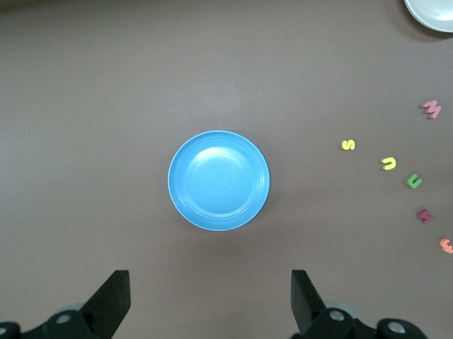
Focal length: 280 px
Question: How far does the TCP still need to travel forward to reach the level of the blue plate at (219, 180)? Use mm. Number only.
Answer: 389

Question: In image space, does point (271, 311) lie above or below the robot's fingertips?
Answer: below

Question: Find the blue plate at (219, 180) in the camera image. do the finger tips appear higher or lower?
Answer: lower

